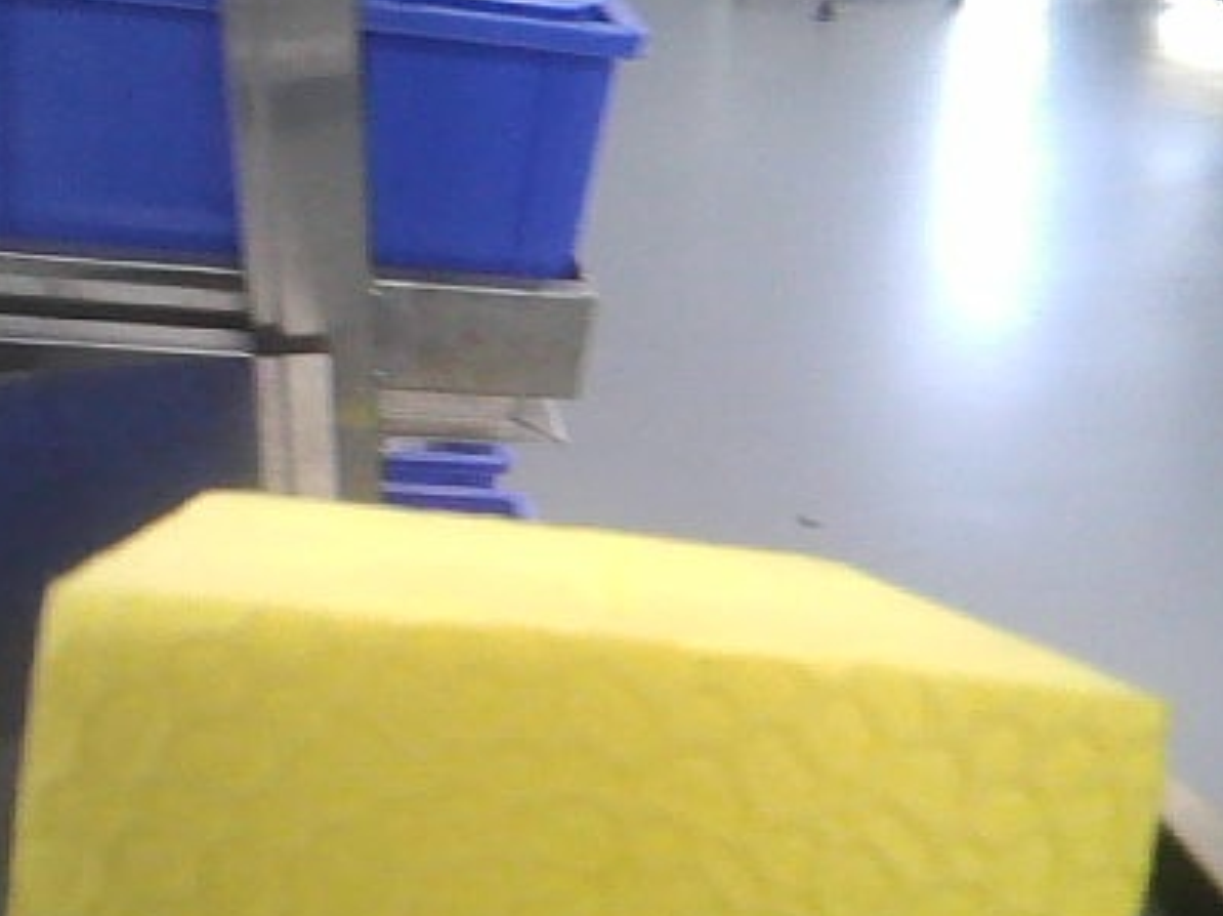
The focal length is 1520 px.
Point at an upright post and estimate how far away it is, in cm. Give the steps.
Location: (293, 99)
Edges: (230, 117), (365, 111)
Apparent size = √((365 − 230)² + (117 − 111)²) = 135 px
Actual size ≈ 6.4 cm
Distance from the camera = focal length × actual size / apparent size = 1520 × 6.4 / 135 = 72.1 cm
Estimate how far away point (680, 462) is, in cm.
247.2
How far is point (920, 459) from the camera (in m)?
2.522
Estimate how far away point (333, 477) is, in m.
0.734
